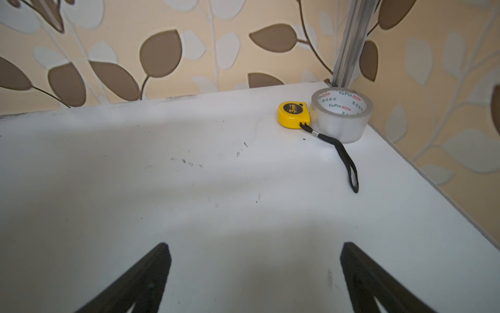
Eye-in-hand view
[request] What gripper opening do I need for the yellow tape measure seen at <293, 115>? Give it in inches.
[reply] 2.1 in
